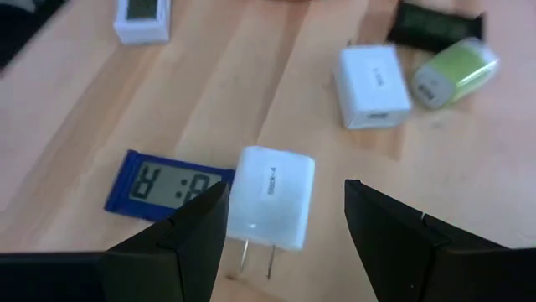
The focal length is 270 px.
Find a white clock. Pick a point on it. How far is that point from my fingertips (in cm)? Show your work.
Where the fingertips would meet: at (293, 194), depth ≈ 10.9 cm
White clock: at (142, 20), depth ≈ 19.6 cm
Forward = object depth - fingertip depth = 19.6 - 10.9 = 8.7 cm
Right of the fingertips ≈ -10.0 cm
Down from the fingertips ≈ -11.1 cm
Straight-line distance = √(forward² + right² + down²) = √(8.7² + (-10.0)² + (-11.1)²) = 17.3 cm
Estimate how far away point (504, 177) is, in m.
0.16
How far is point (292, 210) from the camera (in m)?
0.13
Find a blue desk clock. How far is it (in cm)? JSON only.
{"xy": [164, 189], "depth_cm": 14.7}
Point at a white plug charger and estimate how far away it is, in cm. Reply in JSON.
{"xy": [273, 204], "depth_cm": 12.9}
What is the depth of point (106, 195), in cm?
15.7
